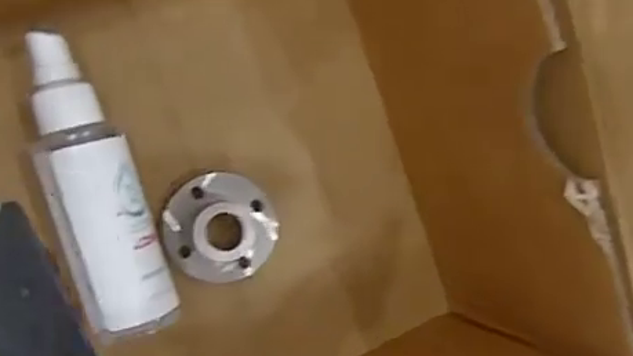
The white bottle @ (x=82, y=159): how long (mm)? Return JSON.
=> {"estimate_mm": 138}
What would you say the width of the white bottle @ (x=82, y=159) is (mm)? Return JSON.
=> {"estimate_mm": 41}
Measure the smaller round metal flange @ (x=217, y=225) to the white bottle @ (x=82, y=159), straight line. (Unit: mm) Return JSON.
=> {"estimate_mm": 74}
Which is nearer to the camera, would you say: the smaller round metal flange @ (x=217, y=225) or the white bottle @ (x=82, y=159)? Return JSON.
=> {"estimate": "white bottle"}
